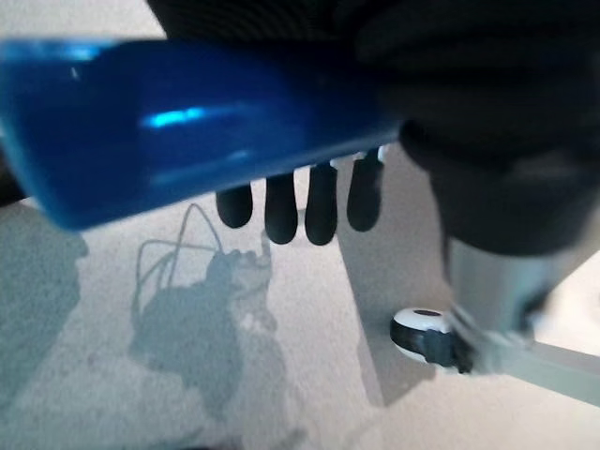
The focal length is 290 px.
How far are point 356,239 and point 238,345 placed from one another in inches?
8.89

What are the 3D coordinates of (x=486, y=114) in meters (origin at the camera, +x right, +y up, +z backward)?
(0.042, 0.029, -0.069)

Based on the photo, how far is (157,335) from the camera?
32.0cm

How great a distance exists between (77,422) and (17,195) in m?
0.223

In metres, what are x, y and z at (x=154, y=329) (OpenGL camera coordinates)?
(-0.165, -0.098, -0.319)

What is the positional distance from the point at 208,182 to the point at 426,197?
52.4cm

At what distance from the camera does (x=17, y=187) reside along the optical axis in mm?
261

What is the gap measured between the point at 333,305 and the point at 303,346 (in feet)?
0.235

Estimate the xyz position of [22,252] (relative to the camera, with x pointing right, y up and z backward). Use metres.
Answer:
(-0.263, -0.012, -0.271)

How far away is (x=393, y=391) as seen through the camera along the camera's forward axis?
477 millimetres

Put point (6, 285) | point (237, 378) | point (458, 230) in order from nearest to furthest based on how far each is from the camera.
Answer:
point (458, 230) → point (6, 285) → point (237, 378)

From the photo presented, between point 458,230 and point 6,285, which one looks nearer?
point 458,230

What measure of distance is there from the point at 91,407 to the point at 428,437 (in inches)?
20.27

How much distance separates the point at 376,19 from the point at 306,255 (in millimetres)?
350

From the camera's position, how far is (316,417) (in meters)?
0.408

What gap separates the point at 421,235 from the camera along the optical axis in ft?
1.707

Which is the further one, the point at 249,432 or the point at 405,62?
the point at 249,432

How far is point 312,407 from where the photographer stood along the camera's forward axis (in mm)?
406

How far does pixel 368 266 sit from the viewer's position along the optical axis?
461mm

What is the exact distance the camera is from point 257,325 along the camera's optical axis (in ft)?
1.225

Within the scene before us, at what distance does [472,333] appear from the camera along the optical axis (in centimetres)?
27.0

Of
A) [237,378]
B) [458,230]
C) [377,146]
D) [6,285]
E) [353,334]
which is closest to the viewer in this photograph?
[377,146]

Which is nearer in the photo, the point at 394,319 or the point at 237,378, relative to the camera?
the point at 237,378
